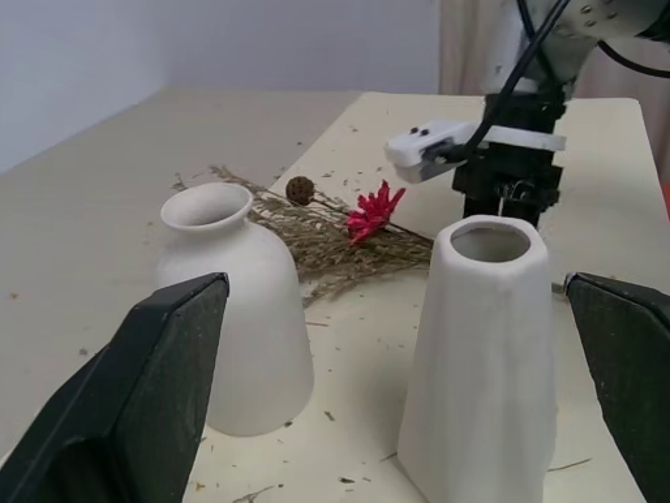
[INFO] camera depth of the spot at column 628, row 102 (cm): 66.5
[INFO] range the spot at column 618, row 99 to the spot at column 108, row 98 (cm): 75.1
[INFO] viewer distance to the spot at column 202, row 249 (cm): 24.6
